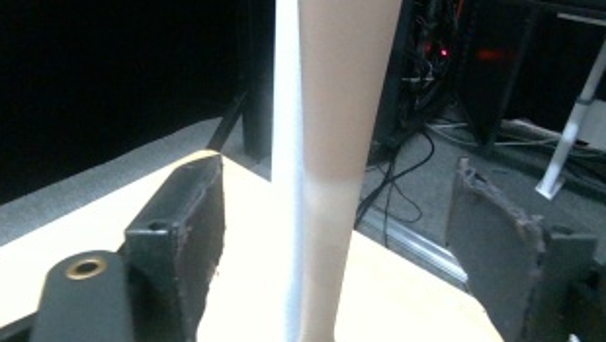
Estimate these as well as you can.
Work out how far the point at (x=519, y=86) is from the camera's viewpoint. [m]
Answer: That's 1.8 m.
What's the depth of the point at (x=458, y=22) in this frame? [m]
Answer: Close to 1.8 m.
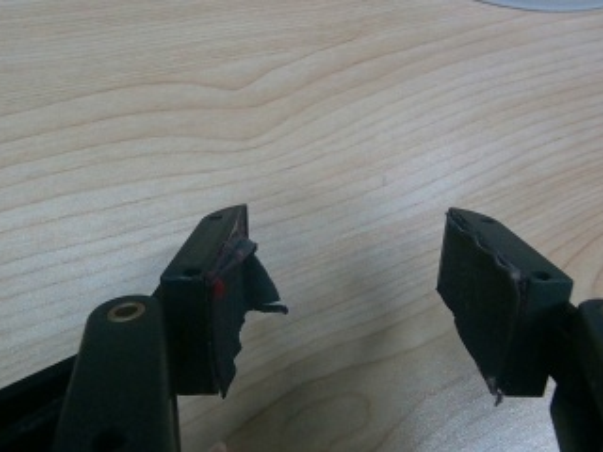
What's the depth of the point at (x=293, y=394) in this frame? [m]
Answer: Close to 0.1 m.
